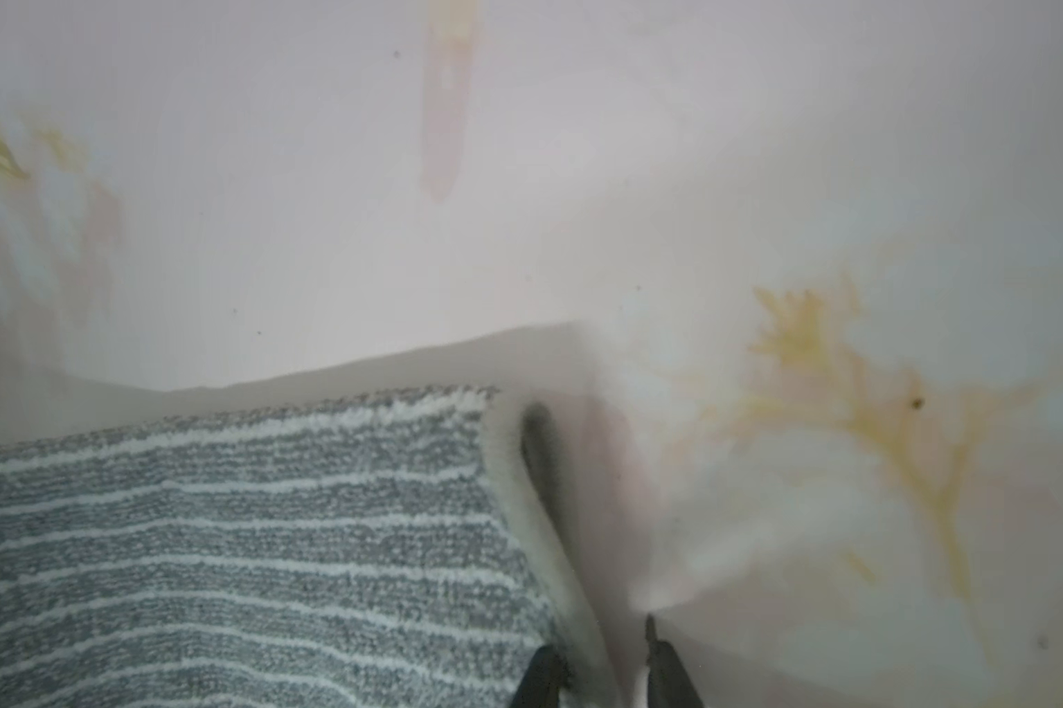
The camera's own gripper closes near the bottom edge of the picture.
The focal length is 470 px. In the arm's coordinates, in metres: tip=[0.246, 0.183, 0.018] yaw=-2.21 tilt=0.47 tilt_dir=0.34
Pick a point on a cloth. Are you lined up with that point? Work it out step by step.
Cloth: at (252, 603)
Going straight down, the gripper lands at: (601, 674)
Error right in the picture ~ -0.106 m
Error up in the picture ~ -0.009 m, ignoring height (the point only appears above the landing spot because of the viewpoint)
Picture right, in the arm's axes = (cos(yaw), sin(yaw)) = (cos(-2.21), sin(-2.21)) = (-0.597, -0.803)
Picture up, in the arm's axes = (-sin(yaw), cos(yaw)) = (0.803, -0.597)
Move = error right * picture right + error up * picture up = -0.106 * (-0.597, -0.803) + (-0.009) * (0.803, -0.597) = (0.056, 0.090) m
Target = tip + move = (0.246, 0.183) + (0.056, 0.090) = (0.302, 0.273) m
Length of the move = sqrt(0.056**2 + 0.090**2) = 0.106 m
Lined up (within 0.02 m)? 0.106 >= 0.02, so no
